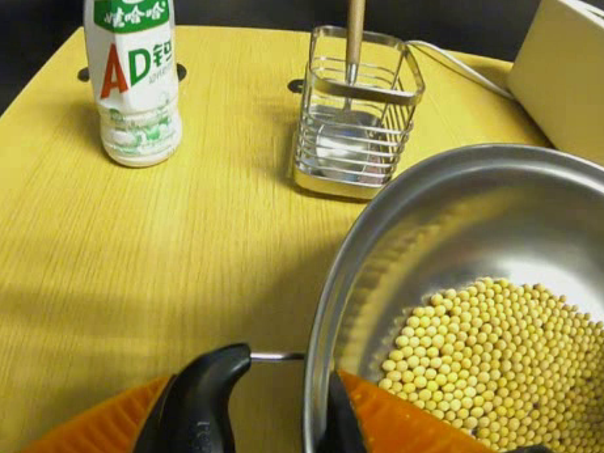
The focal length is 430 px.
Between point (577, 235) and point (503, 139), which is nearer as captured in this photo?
point (577, 235)

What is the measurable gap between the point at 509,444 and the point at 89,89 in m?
0.44

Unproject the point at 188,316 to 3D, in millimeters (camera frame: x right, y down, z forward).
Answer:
(-59, 55, 211)

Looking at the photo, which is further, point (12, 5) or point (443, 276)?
point (12, 5)

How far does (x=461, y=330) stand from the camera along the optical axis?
20.7 cm

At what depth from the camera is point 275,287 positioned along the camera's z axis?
0.24 m

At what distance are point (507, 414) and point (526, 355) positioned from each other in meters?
0.04

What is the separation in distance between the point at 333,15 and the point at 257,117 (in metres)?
0.35

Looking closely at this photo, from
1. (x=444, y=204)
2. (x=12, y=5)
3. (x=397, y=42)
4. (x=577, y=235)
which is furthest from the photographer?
(x=12, y=5)

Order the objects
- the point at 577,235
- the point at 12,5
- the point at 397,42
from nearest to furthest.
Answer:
the point at 577,235
the point at 397,42
the point at 12,5

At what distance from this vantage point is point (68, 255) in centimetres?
21.7

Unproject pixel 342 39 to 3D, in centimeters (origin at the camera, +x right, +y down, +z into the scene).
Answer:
(3.5, -16.2, 29.4)

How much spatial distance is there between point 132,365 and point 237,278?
0.269ft

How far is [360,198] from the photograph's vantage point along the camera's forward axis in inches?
11.84

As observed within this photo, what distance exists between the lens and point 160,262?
230 mm

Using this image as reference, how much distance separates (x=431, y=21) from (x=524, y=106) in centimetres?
26.8

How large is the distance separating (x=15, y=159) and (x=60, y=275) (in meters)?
0.13

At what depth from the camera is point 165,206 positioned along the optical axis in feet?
0.85

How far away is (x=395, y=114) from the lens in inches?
9.74

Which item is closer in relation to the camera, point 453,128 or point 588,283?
point 588,283

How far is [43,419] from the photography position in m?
0.15

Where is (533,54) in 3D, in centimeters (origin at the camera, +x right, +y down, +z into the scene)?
(29.3, -22.6, 41.7)

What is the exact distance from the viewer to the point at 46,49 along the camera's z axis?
47.5 centimetres
